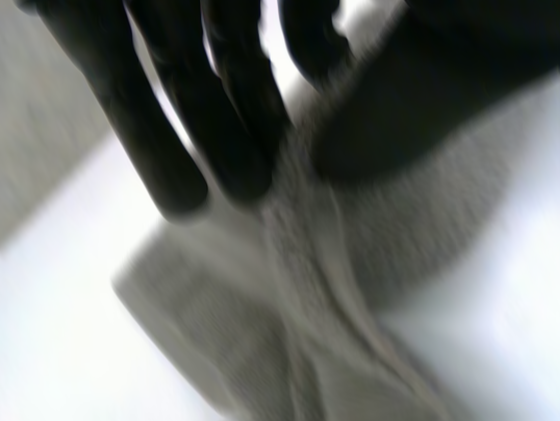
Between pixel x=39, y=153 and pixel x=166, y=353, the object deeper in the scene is pixel x=39, y=153.
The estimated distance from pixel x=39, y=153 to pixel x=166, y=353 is 17.9 inches.
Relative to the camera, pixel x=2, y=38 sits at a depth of 21.7 inches.
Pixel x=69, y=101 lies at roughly 24.5 inches from the camera.
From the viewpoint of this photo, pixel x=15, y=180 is 24.2 inches away.
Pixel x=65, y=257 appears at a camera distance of 20.1 inches.
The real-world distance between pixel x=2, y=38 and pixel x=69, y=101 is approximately 4.3 inches.
